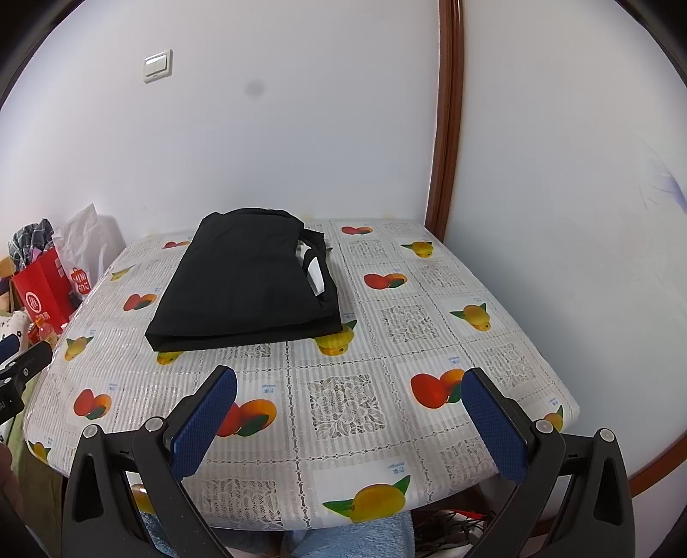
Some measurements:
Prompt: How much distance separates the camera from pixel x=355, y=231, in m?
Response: 0.687 m.

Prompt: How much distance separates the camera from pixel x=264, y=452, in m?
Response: 0.219 m.

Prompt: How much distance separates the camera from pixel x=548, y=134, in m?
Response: 0.358 m.

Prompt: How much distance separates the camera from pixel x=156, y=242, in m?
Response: 0.601 m.

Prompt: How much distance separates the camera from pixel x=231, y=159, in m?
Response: 0.616 m.

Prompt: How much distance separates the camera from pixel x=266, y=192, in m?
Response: 0.691 m.

